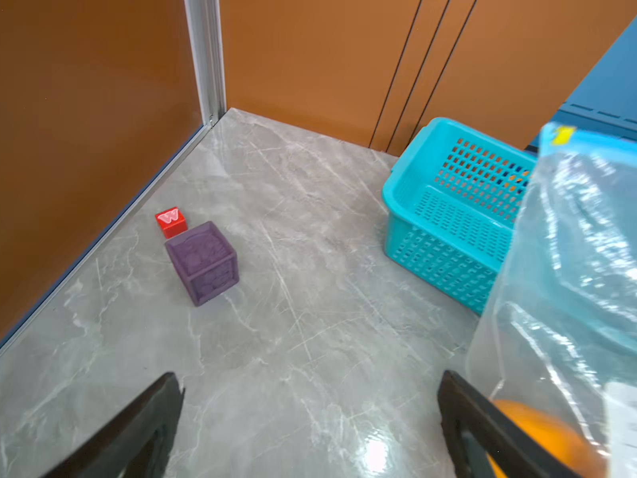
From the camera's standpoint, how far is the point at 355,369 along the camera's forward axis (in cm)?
28.8

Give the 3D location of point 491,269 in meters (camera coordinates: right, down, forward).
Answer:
(0.167, 0.027, 0.265)

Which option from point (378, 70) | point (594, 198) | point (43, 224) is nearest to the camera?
point (594, 198)

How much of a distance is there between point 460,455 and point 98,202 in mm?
440

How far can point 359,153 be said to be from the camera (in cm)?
53.0

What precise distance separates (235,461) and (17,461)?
0.165 meters

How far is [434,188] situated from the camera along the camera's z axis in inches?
19.29

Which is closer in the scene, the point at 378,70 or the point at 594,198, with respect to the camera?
the point at 594,198

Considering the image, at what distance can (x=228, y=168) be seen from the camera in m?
0.438

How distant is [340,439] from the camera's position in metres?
0.249

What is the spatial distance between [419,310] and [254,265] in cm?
21.7

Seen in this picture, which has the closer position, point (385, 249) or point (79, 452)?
point (79, 452)

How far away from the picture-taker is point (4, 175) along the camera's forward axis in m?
0.240

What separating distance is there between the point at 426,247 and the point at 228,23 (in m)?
0.480

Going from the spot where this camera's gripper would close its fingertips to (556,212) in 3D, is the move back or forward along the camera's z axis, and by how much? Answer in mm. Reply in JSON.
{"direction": "forward", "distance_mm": 66}

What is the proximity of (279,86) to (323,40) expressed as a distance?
0.113 meters

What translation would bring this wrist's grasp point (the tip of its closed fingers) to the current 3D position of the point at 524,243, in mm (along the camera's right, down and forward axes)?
(131, -46, 74)

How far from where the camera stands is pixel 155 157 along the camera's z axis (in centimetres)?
43.4

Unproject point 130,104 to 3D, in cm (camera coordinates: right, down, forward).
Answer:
(-26.1, -17.5, 36.1)

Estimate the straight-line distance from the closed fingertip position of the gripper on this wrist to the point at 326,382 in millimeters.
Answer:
200

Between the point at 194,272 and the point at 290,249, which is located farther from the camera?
the point at 290,249

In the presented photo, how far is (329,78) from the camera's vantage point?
1.610 ft

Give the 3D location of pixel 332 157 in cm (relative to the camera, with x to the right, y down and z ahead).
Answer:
(2.5, -14.4, 50.5)

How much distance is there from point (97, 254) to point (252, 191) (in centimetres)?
20.9

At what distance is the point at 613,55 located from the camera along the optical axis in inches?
15.58

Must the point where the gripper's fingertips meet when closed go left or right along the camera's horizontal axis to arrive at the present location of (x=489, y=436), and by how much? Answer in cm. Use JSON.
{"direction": "right", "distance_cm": 4.8}

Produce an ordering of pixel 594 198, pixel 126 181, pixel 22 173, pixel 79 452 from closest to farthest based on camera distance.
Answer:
pixel 79 452
pixel 594 198
pixel 22 173
pixel 126 181
